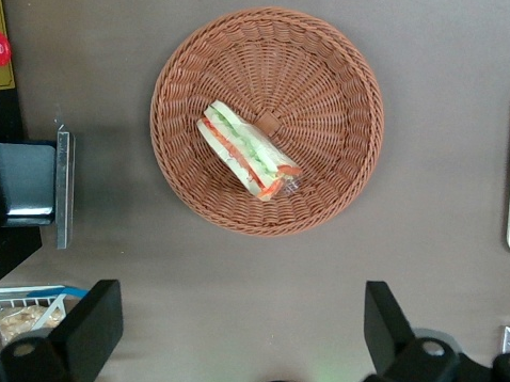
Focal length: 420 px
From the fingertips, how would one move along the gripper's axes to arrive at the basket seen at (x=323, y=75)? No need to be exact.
76 millimetres right / 92 millimetres up / 401 millimetres forward

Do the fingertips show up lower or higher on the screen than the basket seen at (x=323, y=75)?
lower

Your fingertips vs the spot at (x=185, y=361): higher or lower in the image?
higher

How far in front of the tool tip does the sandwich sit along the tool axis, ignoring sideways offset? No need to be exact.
~340 millimetres

